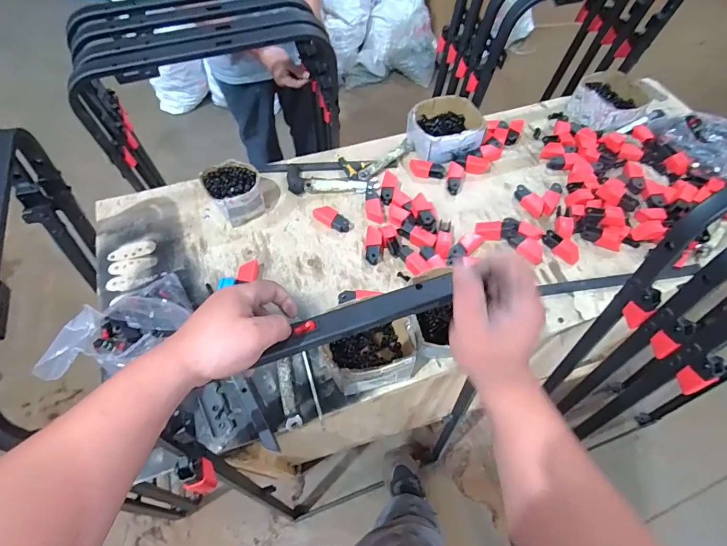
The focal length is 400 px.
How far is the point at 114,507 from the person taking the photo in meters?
0.297

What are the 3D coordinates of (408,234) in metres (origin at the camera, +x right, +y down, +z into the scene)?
(0.099, -0.086, 0.880)

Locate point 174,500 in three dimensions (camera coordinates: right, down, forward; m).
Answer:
(-0.578, 0.693, 1.214)

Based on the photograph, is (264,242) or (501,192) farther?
(501,192)

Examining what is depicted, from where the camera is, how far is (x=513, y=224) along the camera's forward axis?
2.911ft

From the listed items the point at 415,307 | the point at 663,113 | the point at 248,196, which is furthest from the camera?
the point at 663,113

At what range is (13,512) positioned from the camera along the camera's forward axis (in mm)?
243

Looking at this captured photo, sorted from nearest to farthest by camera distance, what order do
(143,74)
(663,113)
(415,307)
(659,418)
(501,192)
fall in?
(415,307)
(143,74)
(501,192)
(663,113)
(659,418)

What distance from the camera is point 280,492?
1269 mm

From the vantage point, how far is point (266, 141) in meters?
1.485

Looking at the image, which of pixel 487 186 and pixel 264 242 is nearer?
pixel 264 242

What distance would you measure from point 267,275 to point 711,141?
127.2 centimetres

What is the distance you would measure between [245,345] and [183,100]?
2605 millimetres

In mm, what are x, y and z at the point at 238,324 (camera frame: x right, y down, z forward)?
(-110, 46, 352)

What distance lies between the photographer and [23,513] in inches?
9.64

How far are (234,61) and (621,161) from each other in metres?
1.151

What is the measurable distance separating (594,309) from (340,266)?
538mm

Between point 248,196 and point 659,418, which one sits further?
point 659,418

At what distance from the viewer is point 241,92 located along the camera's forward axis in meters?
1.297

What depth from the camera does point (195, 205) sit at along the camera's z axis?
92.2cm

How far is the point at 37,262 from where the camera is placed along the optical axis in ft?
5.890

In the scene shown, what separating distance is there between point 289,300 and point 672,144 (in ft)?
3.998

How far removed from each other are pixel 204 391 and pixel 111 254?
38.3 centimetres
